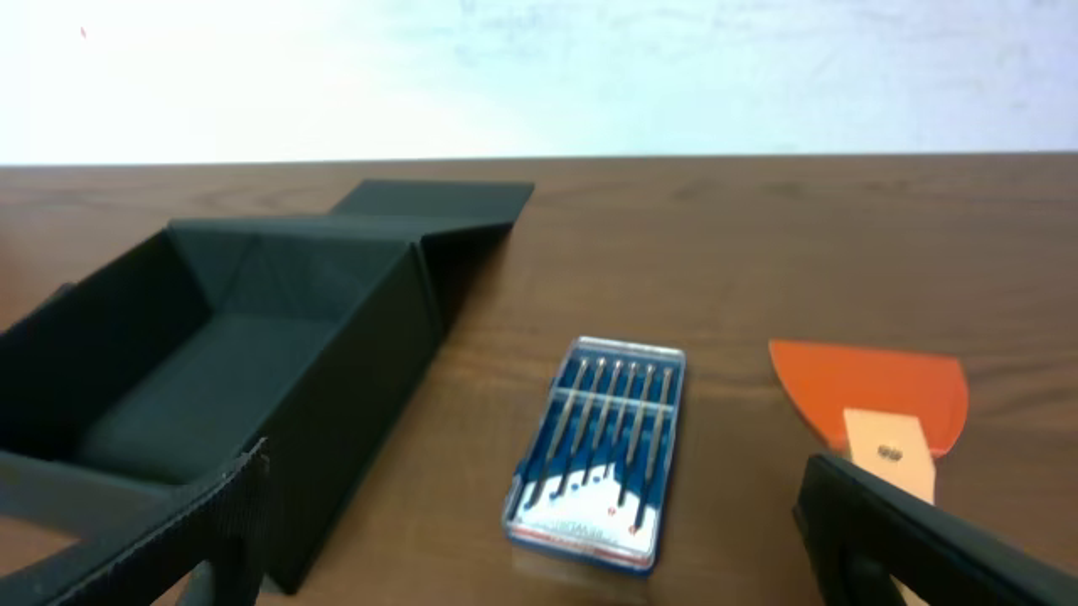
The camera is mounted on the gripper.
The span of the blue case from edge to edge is 74mm.
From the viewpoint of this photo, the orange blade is 301mm away.
